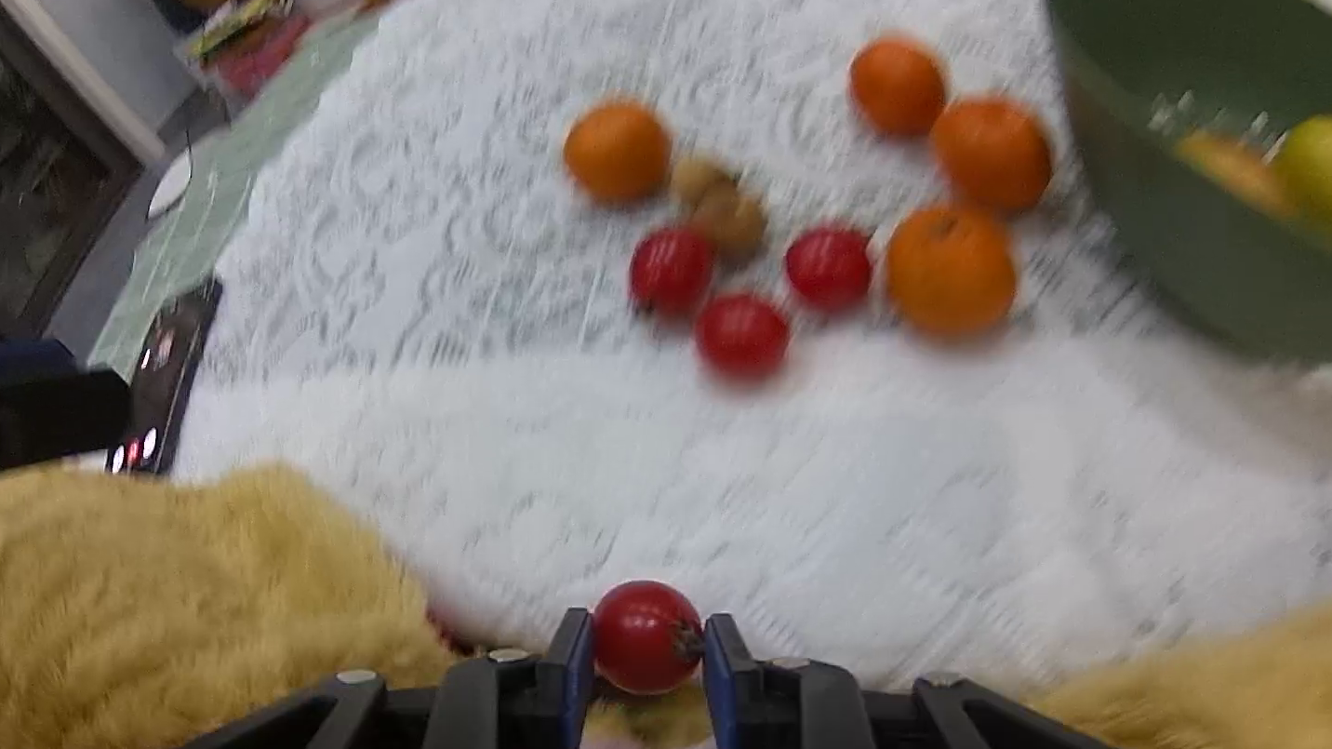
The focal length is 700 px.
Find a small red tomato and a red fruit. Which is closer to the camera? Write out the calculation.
Small red tomato: at (648, 630), depth ≈ 14.1 cm
Red fruit: at (669, 269), depth ≈ 23.6 cm
Compare the depths: 14.1 < 23.6
Closer to the camera: small red tomato
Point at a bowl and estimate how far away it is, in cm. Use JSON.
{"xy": [1165, 42], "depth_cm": 19.9}
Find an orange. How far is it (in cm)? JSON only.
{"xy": [617, 152], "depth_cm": 26.7}
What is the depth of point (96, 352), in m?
0.440
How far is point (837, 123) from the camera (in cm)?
27.9
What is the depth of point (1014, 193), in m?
0.212
